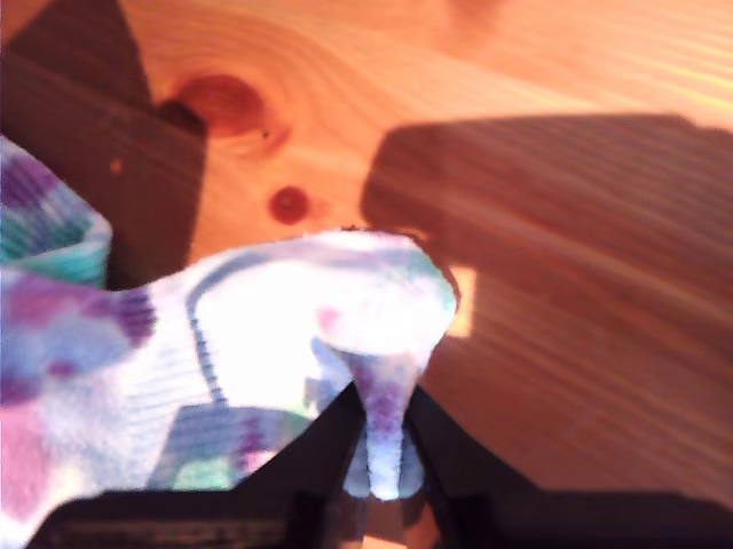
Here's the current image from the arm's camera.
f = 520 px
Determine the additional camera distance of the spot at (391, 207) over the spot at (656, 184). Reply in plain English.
Along the optical axis, the spot at (391, 207) is offset behind the spot at (656, 184) by 2.6 centimetres.
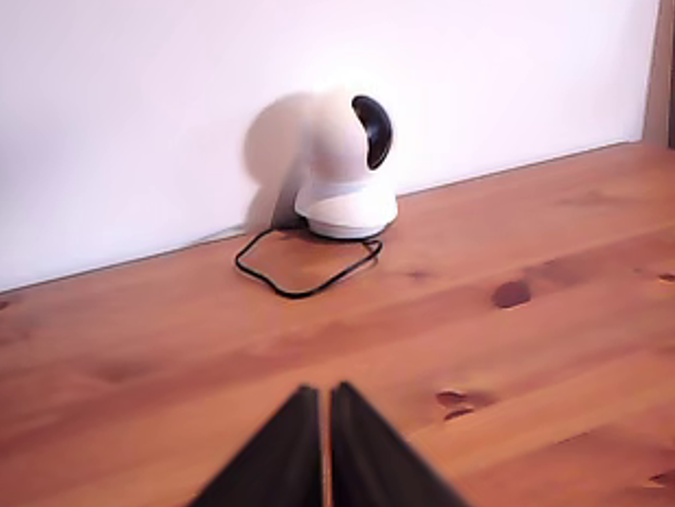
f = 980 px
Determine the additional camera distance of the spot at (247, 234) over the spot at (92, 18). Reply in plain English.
Along the optical axis, the spot at (247, 234) is offset behind the spot at (92, 18) by 12.1 centimetres.
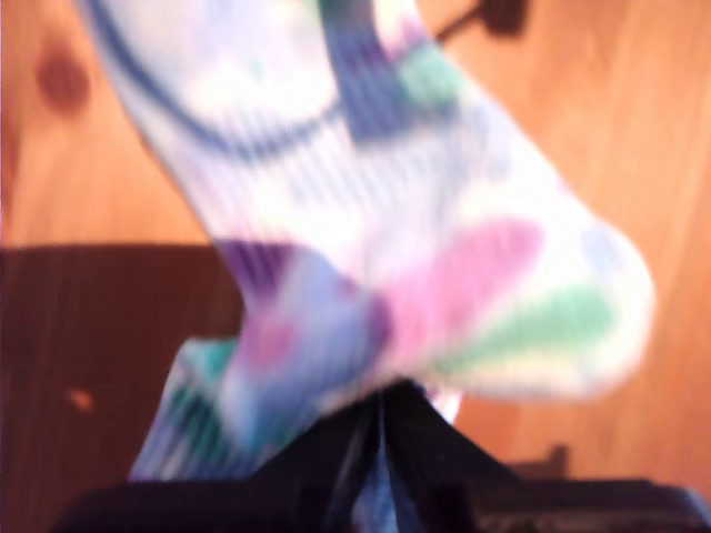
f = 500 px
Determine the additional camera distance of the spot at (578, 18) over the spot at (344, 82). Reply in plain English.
Along the optical axis, the spot at (578, 18) is offset behind the spot at (344, 82) by 2.4 centimetres.
